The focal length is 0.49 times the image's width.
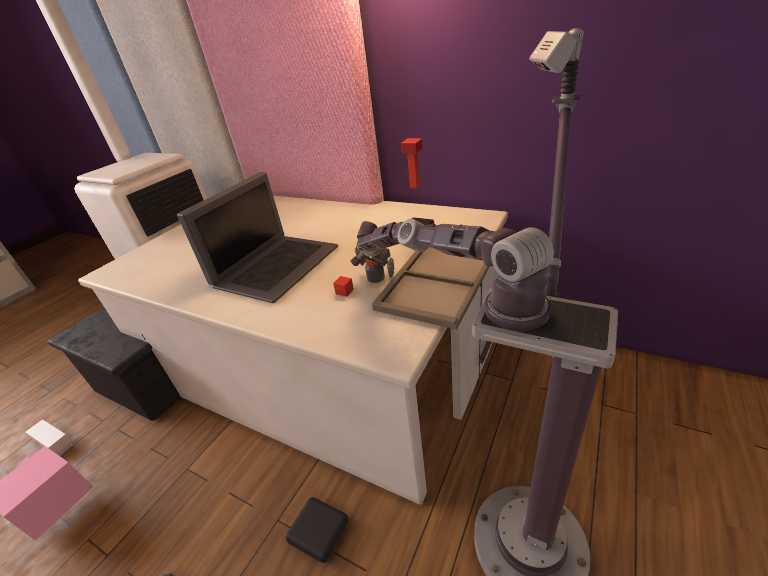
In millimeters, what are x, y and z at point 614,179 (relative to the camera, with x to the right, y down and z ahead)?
(931, -438, 1586)

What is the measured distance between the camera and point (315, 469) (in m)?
1.649

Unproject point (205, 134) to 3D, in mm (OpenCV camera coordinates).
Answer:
(-1063, -914, 2339)

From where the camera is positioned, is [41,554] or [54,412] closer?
[41,554]

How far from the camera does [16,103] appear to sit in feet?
10.951

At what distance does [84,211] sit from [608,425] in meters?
4.670

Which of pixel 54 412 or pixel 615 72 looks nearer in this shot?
pixel 615 72

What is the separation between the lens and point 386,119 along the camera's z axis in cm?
189.1

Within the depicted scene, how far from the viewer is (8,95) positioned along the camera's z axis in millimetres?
3326

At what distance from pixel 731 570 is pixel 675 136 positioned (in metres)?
1.434

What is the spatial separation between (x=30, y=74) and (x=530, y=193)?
3798mm

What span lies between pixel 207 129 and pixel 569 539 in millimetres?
2615

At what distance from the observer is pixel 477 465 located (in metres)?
1.580

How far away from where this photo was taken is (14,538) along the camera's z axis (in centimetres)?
155.9

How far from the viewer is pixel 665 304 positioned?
1769 millimetres

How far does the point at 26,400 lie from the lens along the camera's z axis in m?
2.199

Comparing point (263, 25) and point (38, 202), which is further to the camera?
point (38, 202)

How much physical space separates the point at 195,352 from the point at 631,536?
1748 mm

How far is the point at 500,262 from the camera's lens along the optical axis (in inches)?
29.13

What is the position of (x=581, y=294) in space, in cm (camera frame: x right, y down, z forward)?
(97.1, 3.2, 192.9)

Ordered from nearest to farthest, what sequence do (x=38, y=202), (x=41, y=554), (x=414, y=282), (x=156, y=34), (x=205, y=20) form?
(x=414, y=282), (x=41, y=554), (x=205, y=20), (x=156, y=34), (x=38, y=202)

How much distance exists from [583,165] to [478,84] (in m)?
0.545

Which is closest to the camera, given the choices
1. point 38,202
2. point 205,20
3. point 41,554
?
point 41,554
